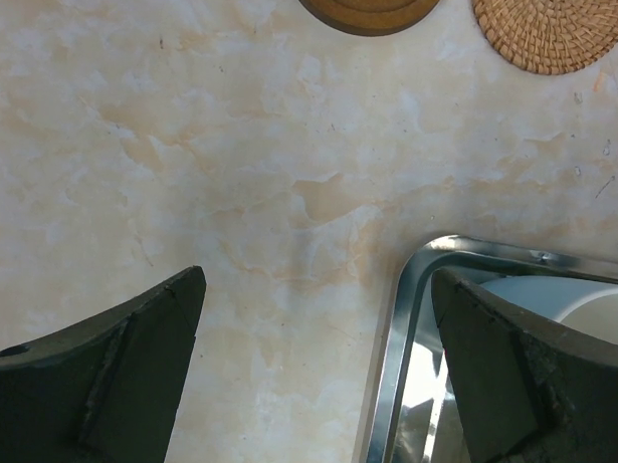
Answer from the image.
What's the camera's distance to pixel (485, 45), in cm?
24.3

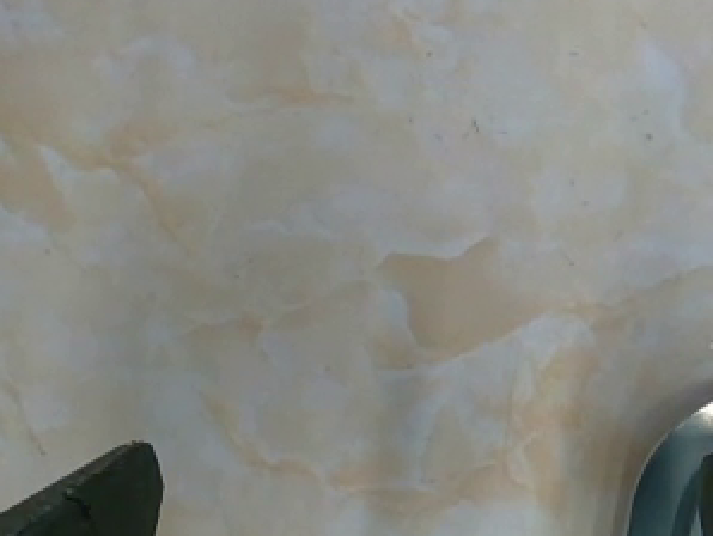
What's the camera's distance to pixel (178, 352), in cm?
24.0

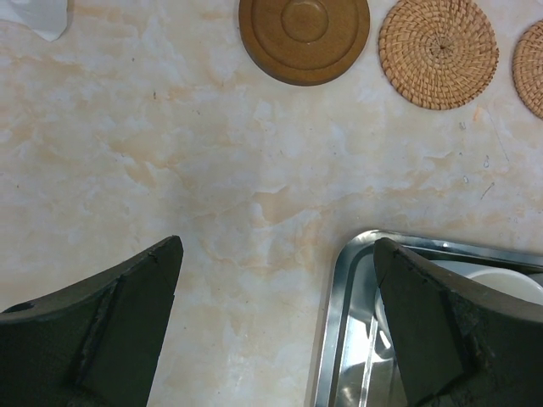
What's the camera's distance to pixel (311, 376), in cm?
26.8

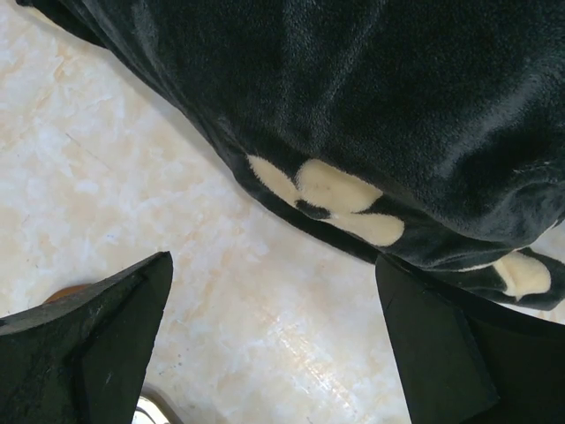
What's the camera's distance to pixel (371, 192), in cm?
15.9

